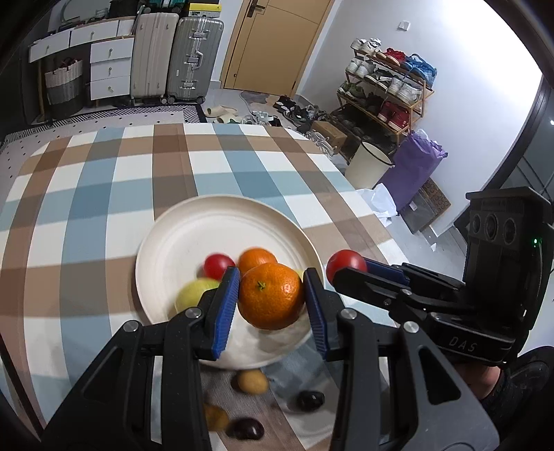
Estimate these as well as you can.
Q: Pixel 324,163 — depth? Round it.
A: 56 cm
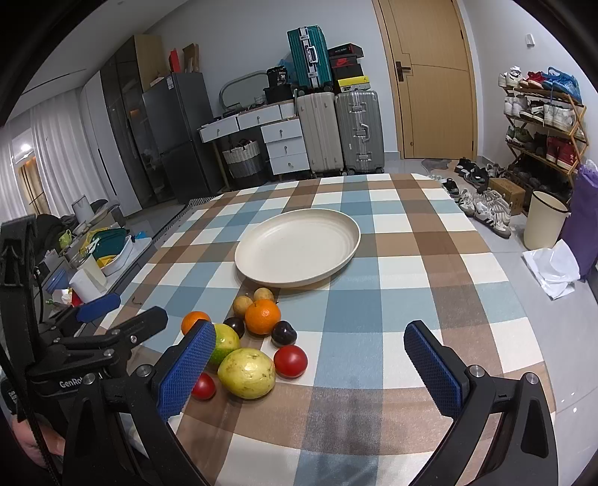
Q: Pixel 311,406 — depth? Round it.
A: 19 cm
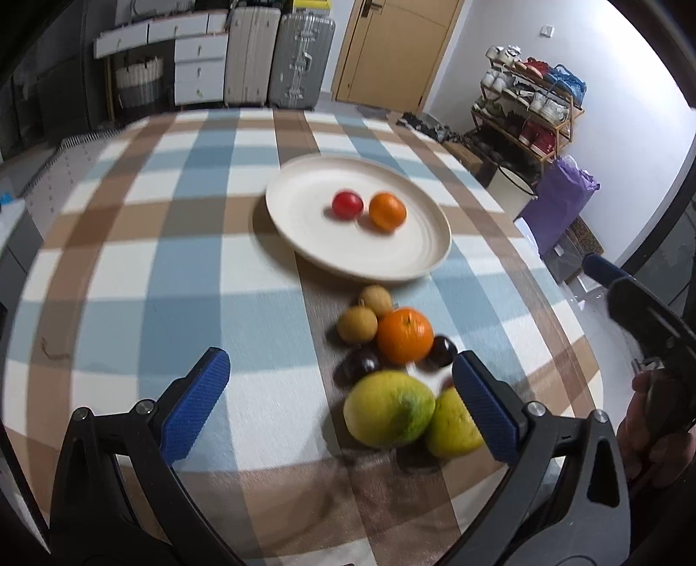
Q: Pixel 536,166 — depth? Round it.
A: 141 cm
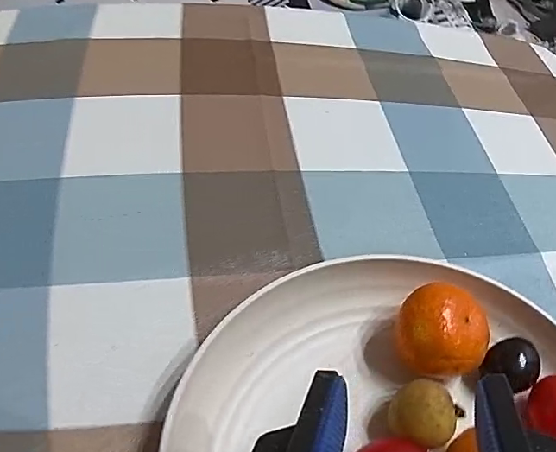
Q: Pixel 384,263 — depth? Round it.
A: 27 cm
